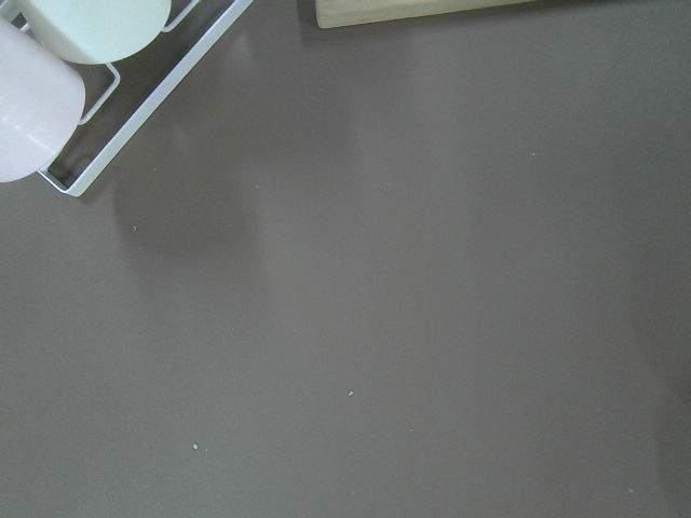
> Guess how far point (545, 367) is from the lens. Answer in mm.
approximately 324 mm
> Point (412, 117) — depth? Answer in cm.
approximately 34.0 cm
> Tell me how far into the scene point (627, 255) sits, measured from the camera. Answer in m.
approximately 0.327 m
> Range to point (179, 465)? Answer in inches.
approximately 13.0 in
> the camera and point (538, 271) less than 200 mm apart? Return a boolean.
false
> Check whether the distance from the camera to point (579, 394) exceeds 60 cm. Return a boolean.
false
